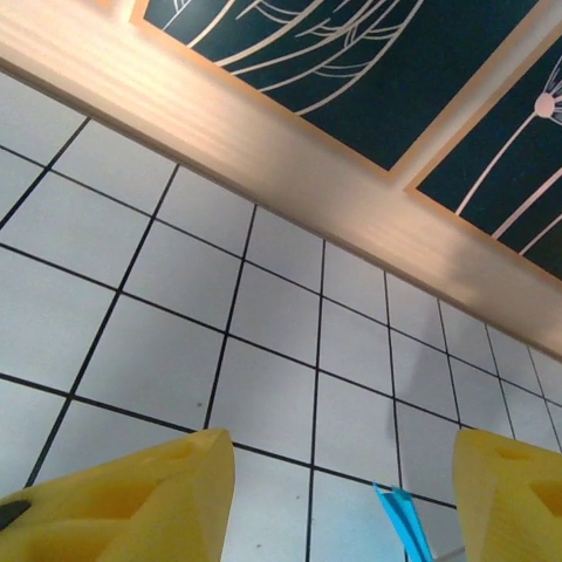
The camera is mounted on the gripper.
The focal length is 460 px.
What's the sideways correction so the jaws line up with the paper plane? 5.4 centimetres right.
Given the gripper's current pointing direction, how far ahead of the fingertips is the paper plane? Roughly 20.6 centimetres.
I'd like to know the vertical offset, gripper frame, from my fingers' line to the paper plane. Go 30.2 centimetres down.
